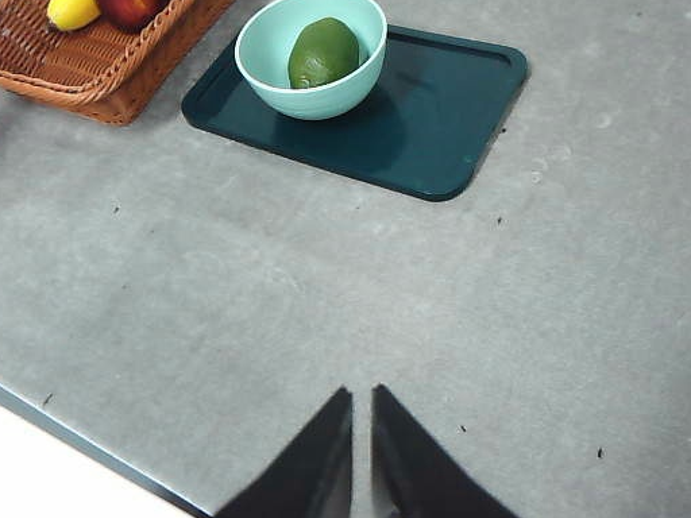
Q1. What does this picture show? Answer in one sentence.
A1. It shows a grey table seen from above, with a green fruit in a pale teal bowl on a dark tray, part of a wicker fruit basket, and the dark fingers of a gripper.

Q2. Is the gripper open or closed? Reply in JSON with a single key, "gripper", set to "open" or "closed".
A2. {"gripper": "closed"}

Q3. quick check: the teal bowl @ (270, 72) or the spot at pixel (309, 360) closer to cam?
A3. the spot at pixel (309, 360)

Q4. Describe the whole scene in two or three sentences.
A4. A grey, mottled tabletop fills most of the view, with a dark teal tray near the top holding a mint-coloured bowl that has a green fruit in it. A brown wicker basket with a yellow item and a red fruit sits in the upper left corner. The dark tips of a gripper reach in from the bottom edge, over a mostly empty part of the table.

